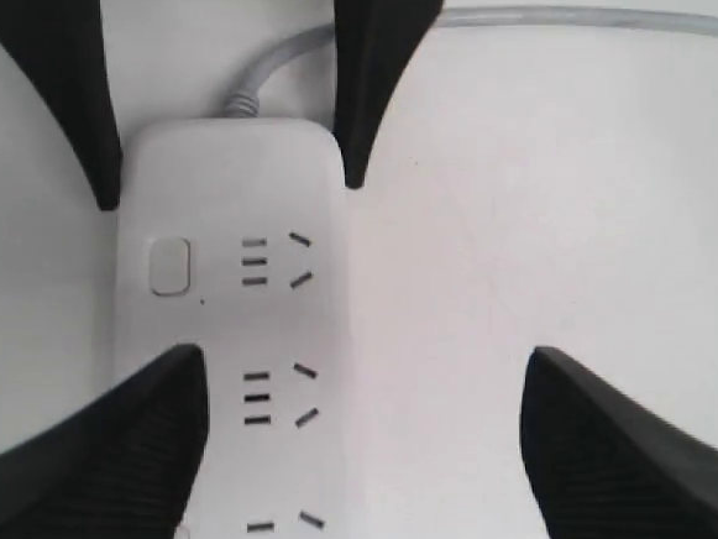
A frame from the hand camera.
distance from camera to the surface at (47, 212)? 213 millimetres, roughly.
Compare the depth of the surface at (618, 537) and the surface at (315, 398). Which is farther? The surface at (315, 398) is further away.
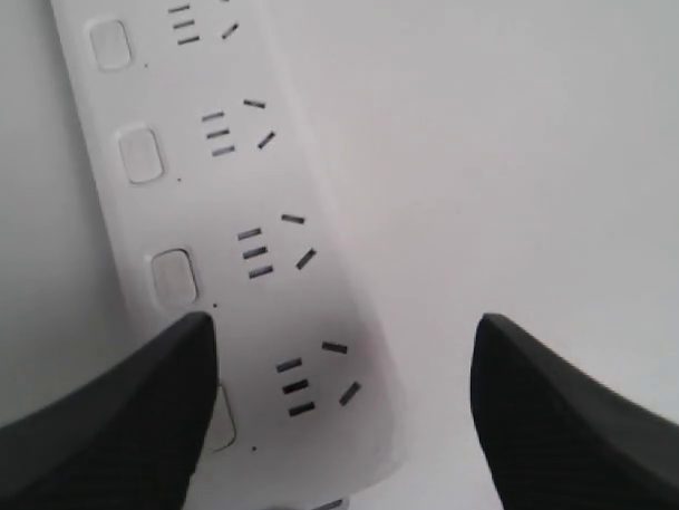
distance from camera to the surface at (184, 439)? 102 millimetres, roughly.
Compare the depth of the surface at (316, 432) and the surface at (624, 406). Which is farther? The surface at (316, 432) is further away.
